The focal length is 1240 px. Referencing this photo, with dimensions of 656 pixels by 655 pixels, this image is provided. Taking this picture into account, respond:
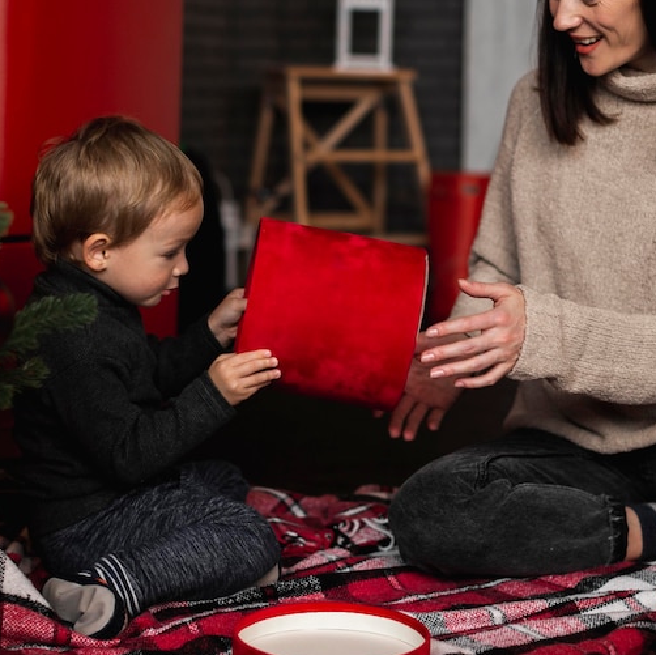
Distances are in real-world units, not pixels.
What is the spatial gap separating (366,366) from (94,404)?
1.06 feet

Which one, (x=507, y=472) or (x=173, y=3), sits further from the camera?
(x=173, y=3)

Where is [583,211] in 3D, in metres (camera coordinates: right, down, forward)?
(0.35, -0.16, 1.69)

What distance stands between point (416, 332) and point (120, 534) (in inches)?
17.1

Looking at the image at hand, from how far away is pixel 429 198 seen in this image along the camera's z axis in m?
4.15

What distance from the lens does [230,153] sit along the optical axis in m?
5.08

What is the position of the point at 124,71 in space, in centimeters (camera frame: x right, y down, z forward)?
(-36, -45, 217)

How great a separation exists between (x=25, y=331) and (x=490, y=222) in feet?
2.80

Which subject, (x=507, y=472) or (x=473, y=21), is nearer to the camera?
(x=507, y=472)

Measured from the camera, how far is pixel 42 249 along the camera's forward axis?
1.55 m

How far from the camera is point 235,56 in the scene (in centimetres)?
504

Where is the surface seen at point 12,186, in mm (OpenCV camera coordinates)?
(-501, -224, 1977)

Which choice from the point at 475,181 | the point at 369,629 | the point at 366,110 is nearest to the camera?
the point at 369,629

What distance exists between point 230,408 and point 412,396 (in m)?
0.33

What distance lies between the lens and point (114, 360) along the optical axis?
4.92ft

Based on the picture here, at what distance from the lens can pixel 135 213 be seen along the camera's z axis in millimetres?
1500

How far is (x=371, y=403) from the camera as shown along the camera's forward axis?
1505 mm

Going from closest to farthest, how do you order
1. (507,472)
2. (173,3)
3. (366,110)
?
(507,472)
(173,3)
(366,110)

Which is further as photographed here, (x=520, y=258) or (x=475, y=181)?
(x=475, y=181)

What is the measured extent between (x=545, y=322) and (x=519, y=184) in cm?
37

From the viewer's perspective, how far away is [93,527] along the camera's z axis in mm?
1517

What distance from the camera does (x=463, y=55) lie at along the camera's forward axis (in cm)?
501

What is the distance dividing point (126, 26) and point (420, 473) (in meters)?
1.02
